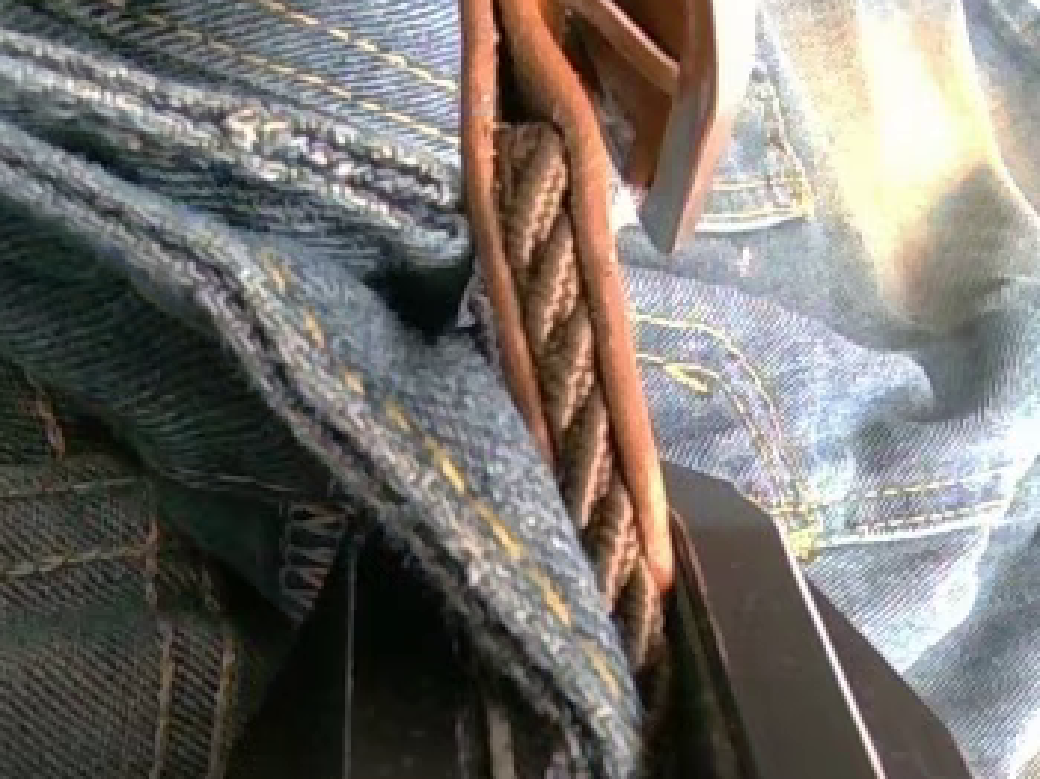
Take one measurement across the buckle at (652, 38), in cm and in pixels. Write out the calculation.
Actual span ≈ 1.2 cm
Edges: (580, 38), (753, 38)
Span in pixels = 753 - 580 = 173 px
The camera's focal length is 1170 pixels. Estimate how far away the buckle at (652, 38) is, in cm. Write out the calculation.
Depth = focal length · actual span / span in pixels = 1170 · 1.2 / 173 = 8.1 cm
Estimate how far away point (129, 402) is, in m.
0.093
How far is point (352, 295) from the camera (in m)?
0.071
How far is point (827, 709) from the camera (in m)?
0.064
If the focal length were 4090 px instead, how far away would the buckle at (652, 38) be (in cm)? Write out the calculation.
Depth = focal length · actual span / span in pixels = 4090 · 1.2 / 173 = 28.4 cm
